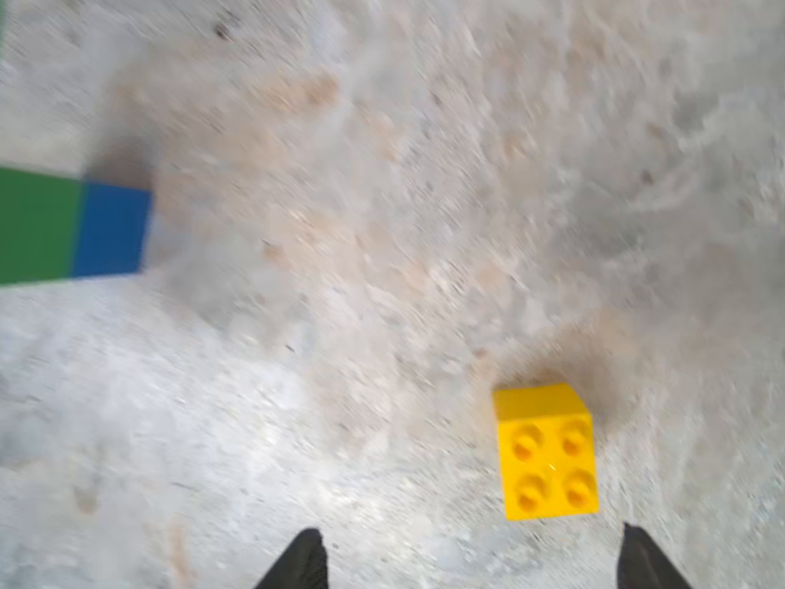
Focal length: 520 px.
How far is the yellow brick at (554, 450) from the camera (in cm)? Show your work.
Physical size ~ 3.2 cm
Edges: (499, 456), (594, 446)
Apparent size = sqrt((594 - 499)**2 + (456 - 446)**2) = 96 px
Distance from the camera = focal length * physical size / apparent size = 520 * 3.2 / 96 = 17.3 cm
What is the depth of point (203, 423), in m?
0.215
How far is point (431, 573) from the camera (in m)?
0.217
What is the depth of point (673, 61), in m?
0.211
